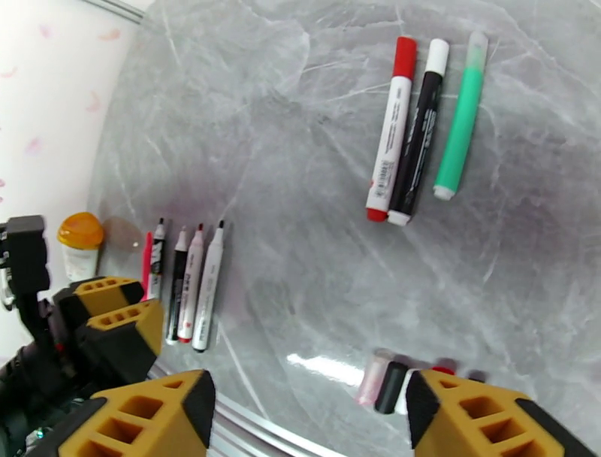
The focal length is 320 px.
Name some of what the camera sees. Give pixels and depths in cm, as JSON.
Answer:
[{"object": "orange-lidded jar", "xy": [80, 237], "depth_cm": 43.2}]

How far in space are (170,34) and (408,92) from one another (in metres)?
0.472

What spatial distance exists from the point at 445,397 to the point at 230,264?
25.5cm

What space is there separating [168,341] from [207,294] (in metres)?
0.113

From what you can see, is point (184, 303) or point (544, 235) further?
point (184, 303)

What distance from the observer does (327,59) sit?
257mm

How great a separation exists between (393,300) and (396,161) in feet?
0.311

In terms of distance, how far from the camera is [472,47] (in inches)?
7.11

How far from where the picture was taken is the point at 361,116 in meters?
0.236

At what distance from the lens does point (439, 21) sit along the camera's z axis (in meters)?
0.201

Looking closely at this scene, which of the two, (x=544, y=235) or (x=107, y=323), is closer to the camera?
(x=544, y=235)

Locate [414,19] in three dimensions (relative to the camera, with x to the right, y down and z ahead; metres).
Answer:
(0.089, -0.179, 0.214)

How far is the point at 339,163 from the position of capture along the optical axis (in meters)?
0.243

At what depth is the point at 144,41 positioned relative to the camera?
1.697ft

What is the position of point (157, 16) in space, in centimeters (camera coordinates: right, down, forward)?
(-33.9, -47.7, 51.4)

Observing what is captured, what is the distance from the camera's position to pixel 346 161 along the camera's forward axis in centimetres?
24.1

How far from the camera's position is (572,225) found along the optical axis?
0.147 meters

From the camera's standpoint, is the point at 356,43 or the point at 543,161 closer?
the point at 543,161
